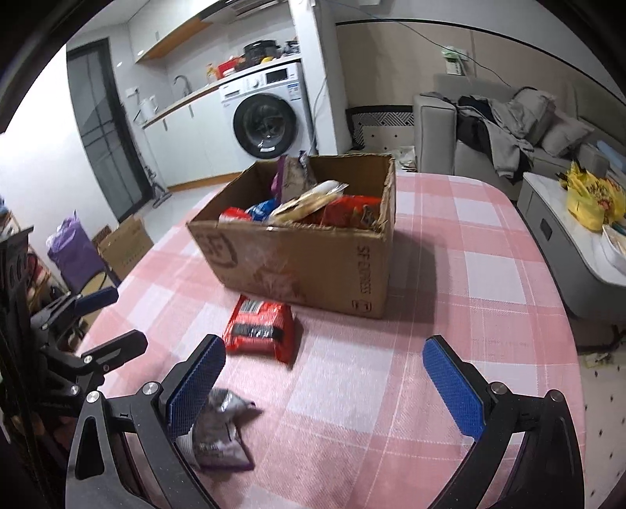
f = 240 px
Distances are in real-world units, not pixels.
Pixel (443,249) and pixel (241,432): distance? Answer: Pixel (443,249) and pixel (241,432) are 11.9 inches apart.
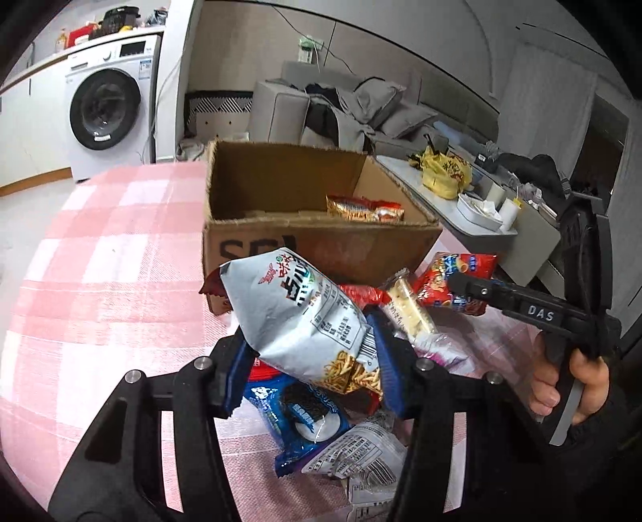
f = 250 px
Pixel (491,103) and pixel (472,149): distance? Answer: Pixel (491,103) and pixel (472,149) are 68.1 inches apart.
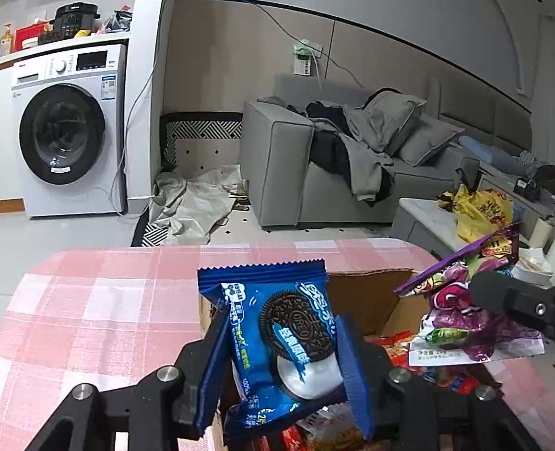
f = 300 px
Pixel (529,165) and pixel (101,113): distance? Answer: Pixel (529,165) and pixel (101,113) are 144.3 inches apart.
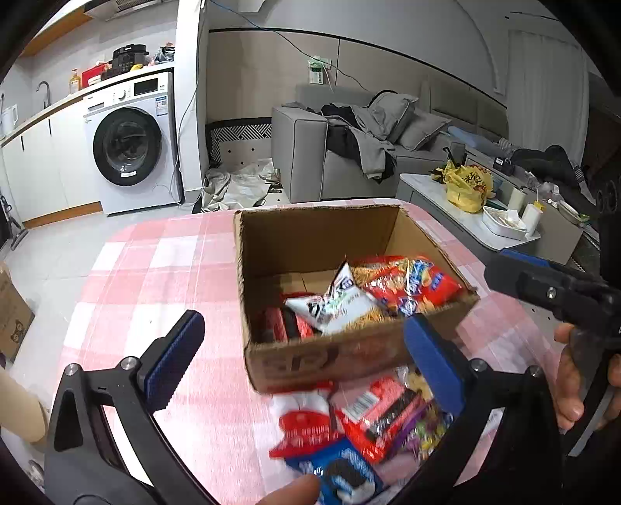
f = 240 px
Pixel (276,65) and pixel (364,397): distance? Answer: Pixel (276,65) and pixel (364,397) are 85.9 inches apart.
